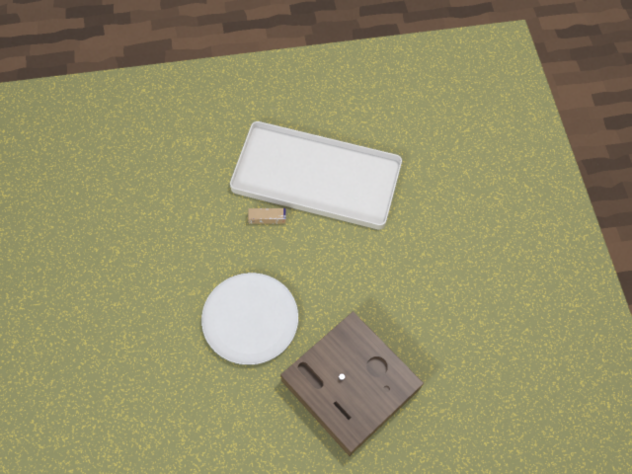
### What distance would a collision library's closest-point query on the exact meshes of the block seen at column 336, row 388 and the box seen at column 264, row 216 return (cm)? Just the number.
17.6

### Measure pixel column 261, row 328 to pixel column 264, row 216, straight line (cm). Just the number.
16.8

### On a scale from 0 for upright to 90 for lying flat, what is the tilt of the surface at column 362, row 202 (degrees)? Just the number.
90

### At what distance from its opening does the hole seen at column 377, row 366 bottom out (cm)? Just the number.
0.8

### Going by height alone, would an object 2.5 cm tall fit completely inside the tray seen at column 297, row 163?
no

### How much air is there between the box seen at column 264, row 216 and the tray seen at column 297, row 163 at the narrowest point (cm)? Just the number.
1.0

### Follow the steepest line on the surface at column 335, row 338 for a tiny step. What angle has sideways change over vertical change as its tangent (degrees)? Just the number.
90

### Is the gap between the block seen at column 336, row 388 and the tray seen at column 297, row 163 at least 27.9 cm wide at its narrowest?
no

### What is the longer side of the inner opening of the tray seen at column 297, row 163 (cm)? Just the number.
23.7

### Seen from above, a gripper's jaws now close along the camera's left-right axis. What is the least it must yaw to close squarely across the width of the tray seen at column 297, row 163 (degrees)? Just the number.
77

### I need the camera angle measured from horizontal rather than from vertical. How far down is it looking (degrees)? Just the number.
65

